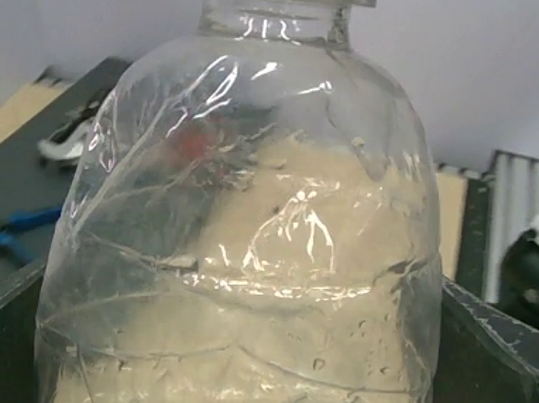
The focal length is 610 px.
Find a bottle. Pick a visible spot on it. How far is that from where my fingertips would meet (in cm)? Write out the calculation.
Where the fingertips would meet: at (235, 271), depth ≈ 14.8 cm
Bottle: at (239, 305), depth ≈ 9.8 cm
Forward = object depth - fingertip depth = 9.8 - 14.8 = -5.0 cm
Right of the fingertips ≈ 0.3 cm
Down from the fingertips ≈ -0.3 cm
Straight-line distance = √(forward² + right² + down²) = √((-5.0)² + 0.3² + (-0.3)²) = 5.0 cm
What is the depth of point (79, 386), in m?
0.103
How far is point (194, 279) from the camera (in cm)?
9.8
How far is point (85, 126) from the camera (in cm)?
79.2
